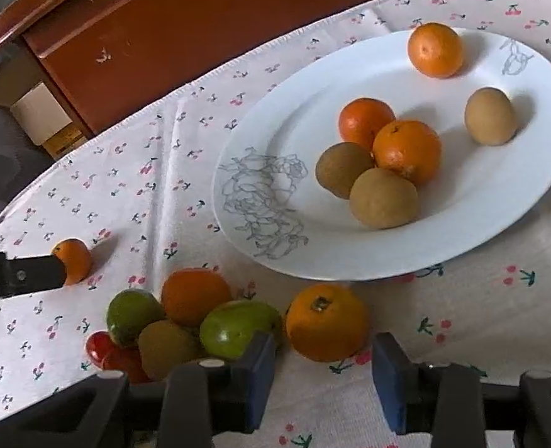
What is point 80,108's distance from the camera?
436 mm

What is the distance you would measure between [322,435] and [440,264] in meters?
0.085

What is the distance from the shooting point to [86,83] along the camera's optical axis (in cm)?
41.8

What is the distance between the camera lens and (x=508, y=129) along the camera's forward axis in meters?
0.201

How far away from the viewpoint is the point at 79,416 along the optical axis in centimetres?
7.8

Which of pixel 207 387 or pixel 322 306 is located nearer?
pixel 207 387

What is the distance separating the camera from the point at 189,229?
0.925ft

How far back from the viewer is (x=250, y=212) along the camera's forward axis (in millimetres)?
247

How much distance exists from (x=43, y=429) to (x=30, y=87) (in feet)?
2.284

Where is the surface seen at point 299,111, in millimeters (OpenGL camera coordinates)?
(15, 74, -303)

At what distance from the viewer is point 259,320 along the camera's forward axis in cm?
18.7

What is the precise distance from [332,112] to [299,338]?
166mm

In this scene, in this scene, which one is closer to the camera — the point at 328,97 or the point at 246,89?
the point at 328,97

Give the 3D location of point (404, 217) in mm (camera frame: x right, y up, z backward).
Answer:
(55, 3, -196)

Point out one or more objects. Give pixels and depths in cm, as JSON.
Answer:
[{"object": "larger orange", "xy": [326, 323], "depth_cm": 16.9}, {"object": "white plate", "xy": [526, 201], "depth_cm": 17.1}]

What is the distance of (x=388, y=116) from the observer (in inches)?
9.09

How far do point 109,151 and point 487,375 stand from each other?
0.374 metres

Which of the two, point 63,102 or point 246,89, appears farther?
point 63,102
